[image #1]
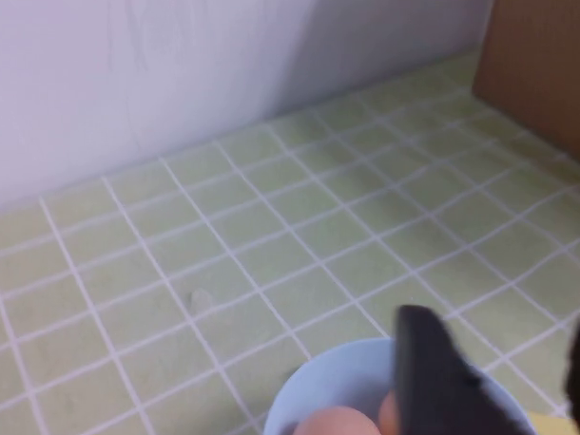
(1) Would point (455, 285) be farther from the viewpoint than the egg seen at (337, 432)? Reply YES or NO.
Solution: YES
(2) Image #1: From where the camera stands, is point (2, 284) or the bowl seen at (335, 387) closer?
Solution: That would be the bowl seen at (335, 387).
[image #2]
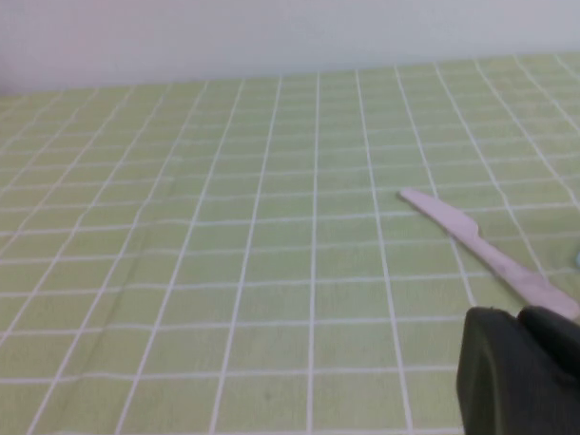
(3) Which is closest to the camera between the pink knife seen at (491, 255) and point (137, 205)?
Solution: That's the pink knife seen at (491, 255).
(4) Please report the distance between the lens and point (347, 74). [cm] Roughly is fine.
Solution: Roughly 75 centimetres.
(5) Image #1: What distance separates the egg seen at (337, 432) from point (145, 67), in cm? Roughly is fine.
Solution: approx 32 centimetres
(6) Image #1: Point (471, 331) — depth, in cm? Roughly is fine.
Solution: 36 centimetres or so.
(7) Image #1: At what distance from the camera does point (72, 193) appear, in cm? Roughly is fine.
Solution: 48 centimetres.
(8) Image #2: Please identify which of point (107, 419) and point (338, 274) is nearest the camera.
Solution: It's point (107, 419).
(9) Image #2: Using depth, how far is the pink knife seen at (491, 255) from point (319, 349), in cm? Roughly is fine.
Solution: They're about 14 centimetres apart.
